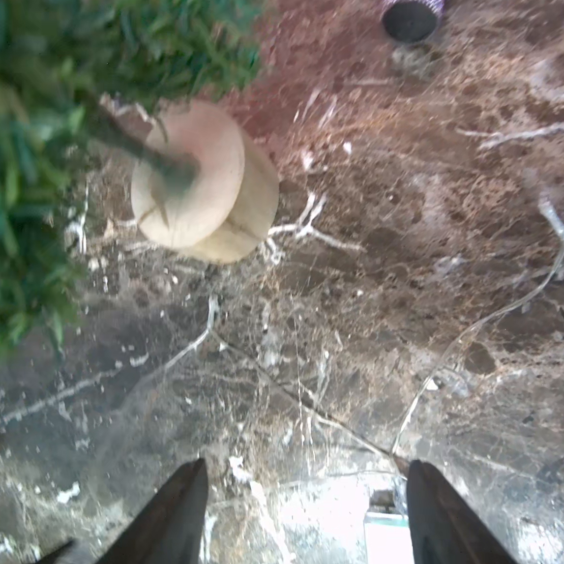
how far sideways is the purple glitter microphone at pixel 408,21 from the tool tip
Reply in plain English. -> The left/right displacement of the purple glitter microphone at pixel 408,21 relative to the tool tip is 0.063 m right.
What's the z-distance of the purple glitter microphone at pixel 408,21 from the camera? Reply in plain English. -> From where the picture was taken, the purple glitter microphone at pixel 408,21 is about 0.207 m away.
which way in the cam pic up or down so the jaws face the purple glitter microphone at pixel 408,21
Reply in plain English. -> Going by the hand-eye camera, the hand must shift toward the purple glitter microphone at pixel 408,21 up.
